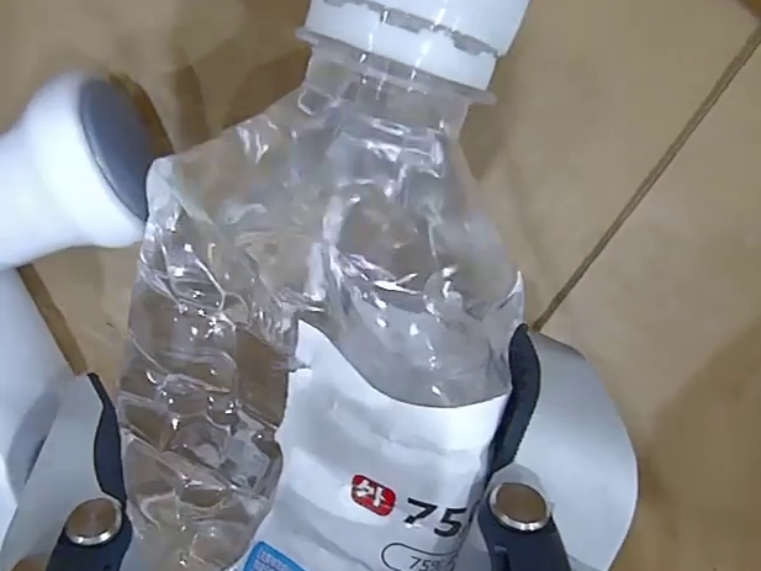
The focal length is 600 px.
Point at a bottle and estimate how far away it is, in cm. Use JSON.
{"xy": [331, 301], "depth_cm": 7.8}
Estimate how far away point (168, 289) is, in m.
0.084
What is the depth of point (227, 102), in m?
0.123
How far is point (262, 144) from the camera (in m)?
0.076
